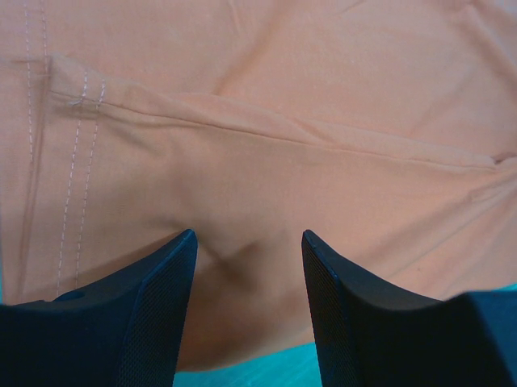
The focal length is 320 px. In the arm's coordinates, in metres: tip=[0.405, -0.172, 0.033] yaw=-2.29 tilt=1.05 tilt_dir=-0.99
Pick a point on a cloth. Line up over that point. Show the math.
Cloth: pixel (246, 122)
Spot straight below the gripper: (235, 237)
Offset right in the image ~ 0.005 m
Offset up in the image ~ 0.061 m
Image right, in the arm's axes = (cos(yaw), sin(yaw)) = (cos(-2.29), sin(-2.29)) = (-0.659, -0.752)
Image up, in the arm's axes = (-sin(yaw), cos(yaw)) = (0.752, -0.659)
Move = offset right * image right + offset up * image up = 0.005 * (-0.659, -0.752) + 0.061 * (0.752, -0.659) = (0.043, -0.044) m
Target = tip + move = (0.405, -0.172) + (0.043, -0.044) = (0.448, -0.216) m
Distance to move = sqrt(0.043**2 + (-0.044)**2) = 0.062 m
Lined up already (within 0.02 m)? 0.062 >= 0.02, so no
